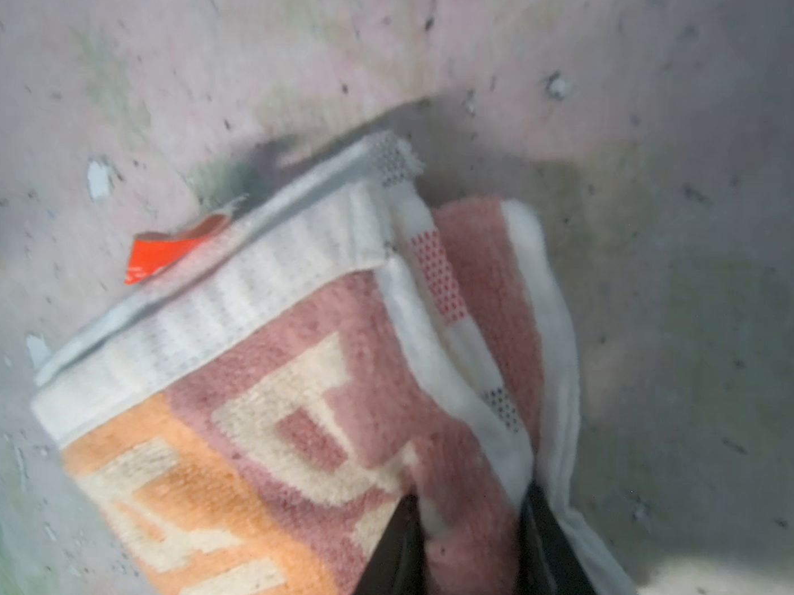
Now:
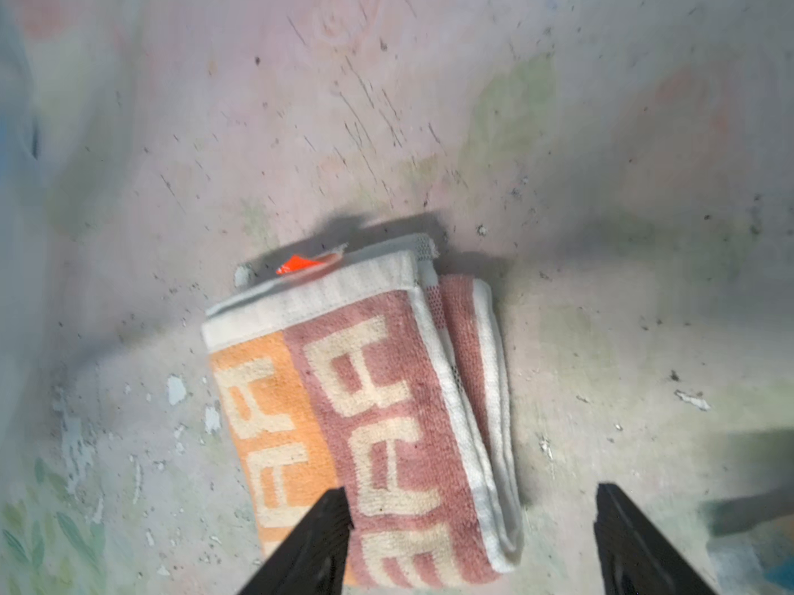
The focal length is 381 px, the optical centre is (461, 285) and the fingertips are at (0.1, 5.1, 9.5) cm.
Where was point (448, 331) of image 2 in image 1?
[474, 321]
